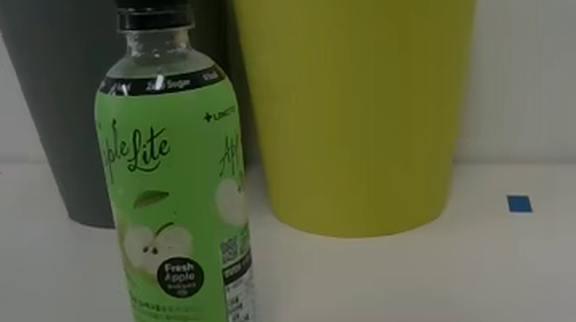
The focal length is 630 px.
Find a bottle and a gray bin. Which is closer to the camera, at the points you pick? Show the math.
Bottle: pixel (180, 209), depth ≈ 27.1 cm
Gray bin: pixel (64, 50), depth ≈ 45.7 cm
Comparison: 27.1 < 45.7
Closer to the camera: bottle
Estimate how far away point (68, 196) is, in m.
0.542
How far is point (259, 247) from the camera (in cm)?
49.1
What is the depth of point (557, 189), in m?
0.568
